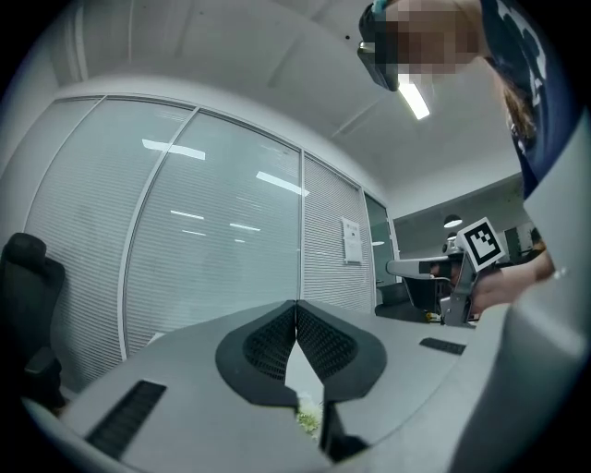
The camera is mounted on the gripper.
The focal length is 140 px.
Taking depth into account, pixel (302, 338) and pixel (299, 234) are 39.6 inches apart.
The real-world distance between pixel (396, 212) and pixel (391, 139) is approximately 58.1 inches.
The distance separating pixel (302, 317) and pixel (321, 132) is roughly 92.2 inches.
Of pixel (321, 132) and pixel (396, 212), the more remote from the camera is pixel (396, 212).
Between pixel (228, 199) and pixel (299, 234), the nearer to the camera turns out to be pixel (228, 199).
